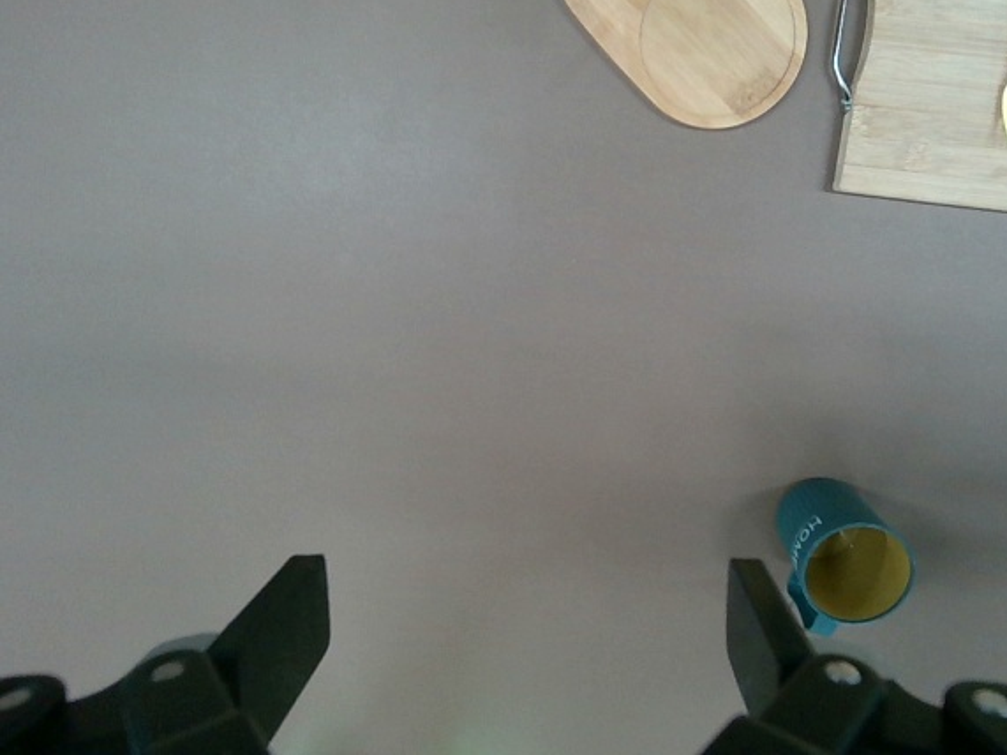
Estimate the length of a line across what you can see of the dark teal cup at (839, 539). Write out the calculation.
True size ≈ 11.5 cm
Endpoints: (820, 478), (866, 621)
Apparent size = √((866 - 820)² + (621 - 478)²) = 150 px
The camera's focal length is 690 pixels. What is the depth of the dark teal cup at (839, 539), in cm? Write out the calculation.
Distance from the camera = focal length · true size / apparent size = 690 · 11.5 / 150 = 52.9 cm
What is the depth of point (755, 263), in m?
0.564
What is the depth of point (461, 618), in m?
0.628
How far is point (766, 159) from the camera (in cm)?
55.0
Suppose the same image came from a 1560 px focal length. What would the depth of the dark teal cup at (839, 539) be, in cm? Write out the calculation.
Distance from the camera = focal length · true size / apparent size = 1560 · 11.5 / 150 = 119.6 cm
